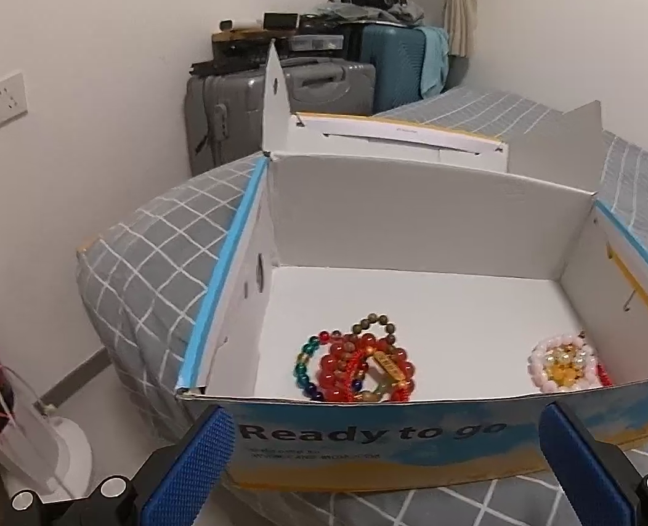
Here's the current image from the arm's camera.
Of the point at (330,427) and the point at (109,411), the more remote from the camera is the point at (109,411).
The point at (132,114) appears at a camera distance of 0.756m.
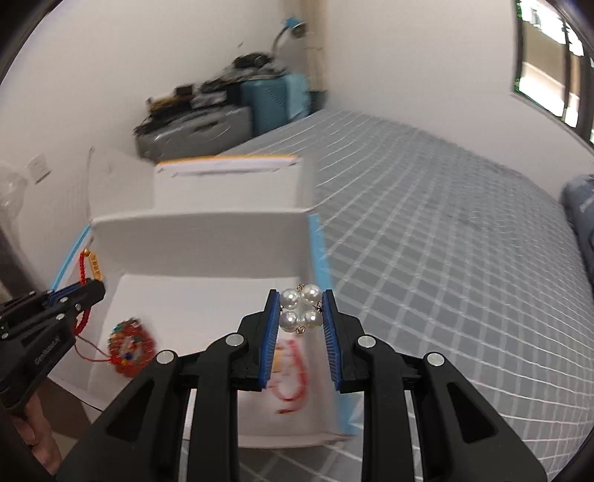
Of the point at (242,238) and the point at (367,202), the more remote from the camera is the point at (367,202).
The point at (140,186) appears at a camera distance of 0.381m.
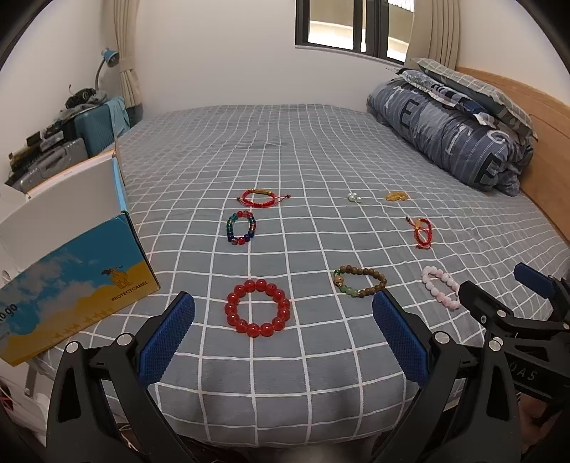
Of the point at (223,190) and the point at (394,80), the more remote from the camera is the point at (394,80).
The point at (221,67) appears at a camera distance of 0.932m.
